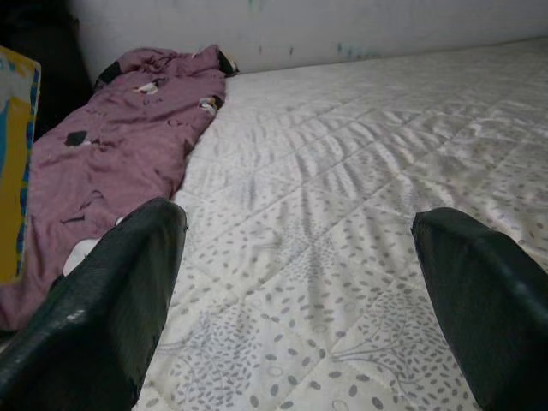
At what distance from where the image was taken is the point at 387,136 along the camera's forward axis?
1.991ft

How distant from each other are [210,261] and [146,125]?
1.548 feet

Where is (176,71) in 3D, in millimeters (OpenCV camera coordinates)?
(-334, -449, 1205)

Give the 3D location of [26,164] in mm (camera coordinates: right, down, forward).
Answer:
(-200, -30, 284)

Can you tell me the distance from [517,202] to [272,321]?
1.006ft

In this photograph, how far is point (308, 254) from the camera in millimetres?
354

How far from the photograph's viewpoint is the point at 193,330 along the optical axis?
28.6 centimetres

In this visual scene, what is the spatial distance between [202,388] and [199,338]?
0.142 feet

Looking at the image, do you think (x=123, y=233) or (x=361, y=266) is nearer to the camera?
(x=123, y=233)

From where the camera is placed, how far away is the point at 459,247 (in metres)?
0.078

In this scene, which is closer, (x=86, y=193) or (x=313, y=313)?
(x=313, y=313)

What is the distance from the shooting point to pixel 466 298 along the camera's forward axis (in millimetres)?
77

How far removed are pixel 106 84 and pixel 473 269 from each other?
1.396m

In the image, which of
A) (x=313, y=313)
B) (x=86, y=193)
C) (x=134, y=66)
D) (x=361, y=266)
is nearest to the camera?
(x=313, y=313)

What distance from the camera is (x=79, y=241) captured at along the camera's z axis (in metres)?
0.369

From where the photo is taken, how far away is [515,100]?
70.5cm

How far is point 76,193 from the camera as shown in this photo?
503 mm

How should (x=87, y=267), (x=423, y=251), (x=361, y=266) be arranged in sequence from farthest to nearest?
(x=361, y=266) > (x=423, y=251) > (x=87, y=267)

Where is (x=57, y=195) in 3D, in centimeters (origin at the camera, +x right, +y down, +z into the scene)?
(-31.4, -0.8, 50.8)

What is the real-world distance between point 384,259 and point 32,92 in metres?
0.341

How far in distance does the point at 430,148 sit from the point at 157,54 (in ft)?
3.509

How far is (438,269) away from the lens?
0.293ft

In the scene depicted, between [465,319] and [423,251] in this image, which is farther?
[423,251]
